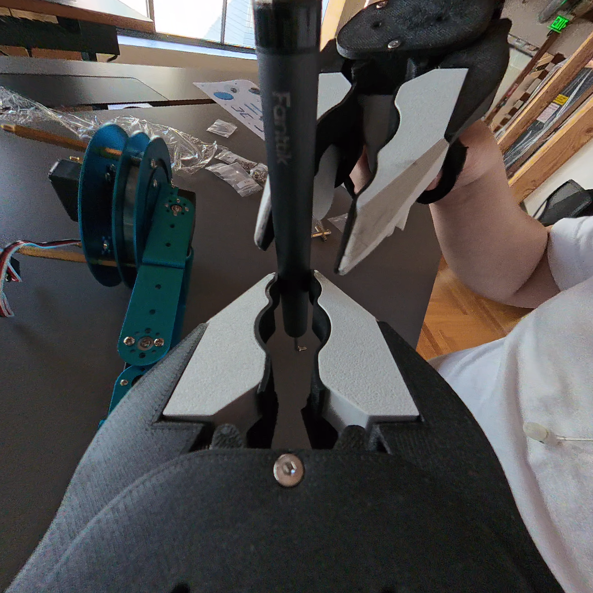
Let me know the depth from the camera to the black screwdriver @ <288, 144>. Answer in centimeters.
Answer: 7.4
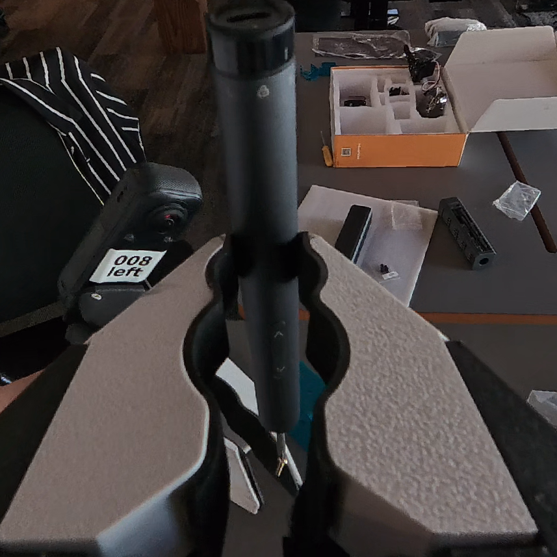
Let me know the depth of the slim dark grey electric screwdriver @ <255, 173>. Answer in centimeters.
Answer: 11.3
